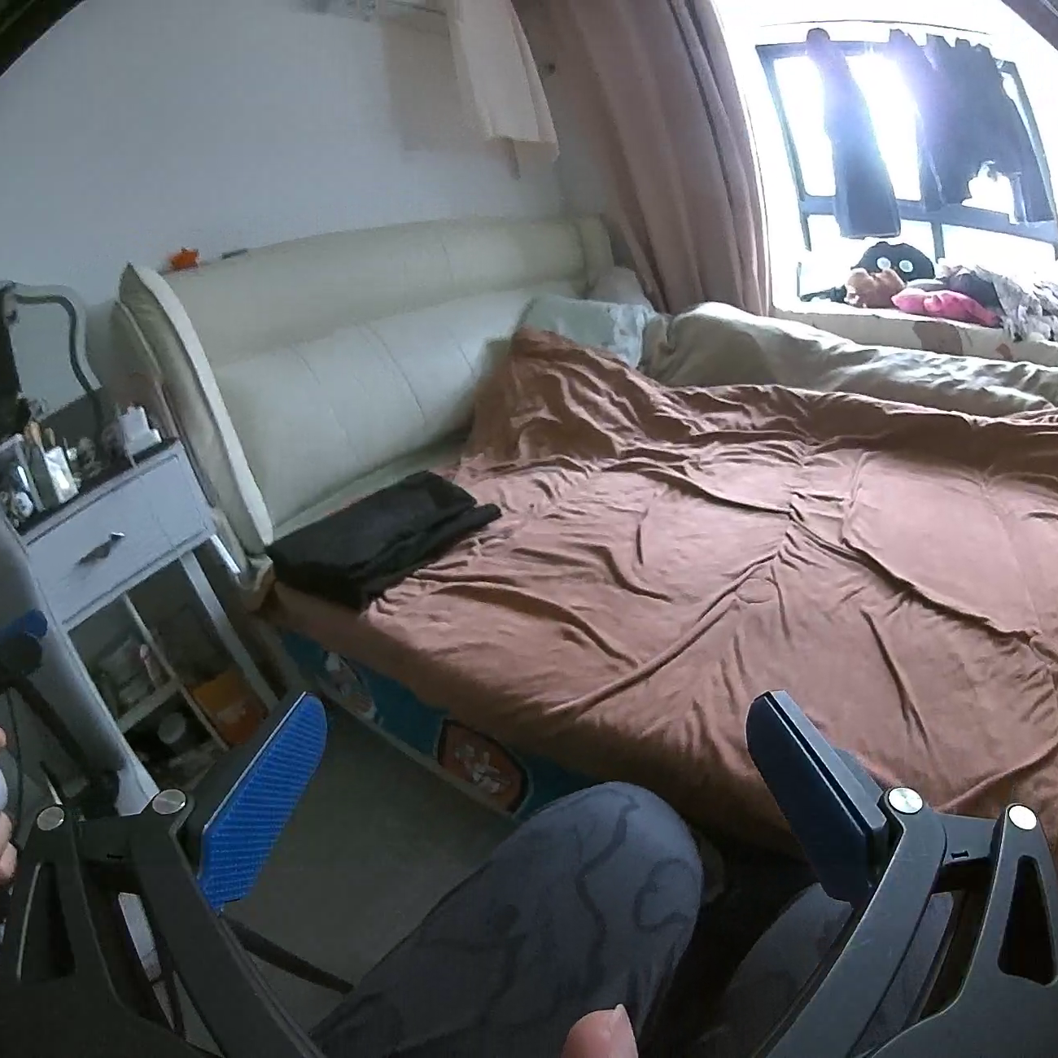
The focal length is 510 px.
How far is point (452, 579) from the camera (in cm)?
68.7
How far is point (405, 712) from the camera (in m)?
0.65
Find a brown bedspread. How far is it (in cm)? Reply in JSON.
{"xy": [786, 570], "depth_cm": 53.7}
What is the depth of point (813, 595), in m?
0.49
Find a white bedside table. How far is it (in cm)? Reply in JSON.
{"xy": [111, 528], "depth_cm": 59.0}
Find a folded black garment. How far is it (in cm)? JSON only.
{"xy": [387, 538], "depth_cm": 73.5}
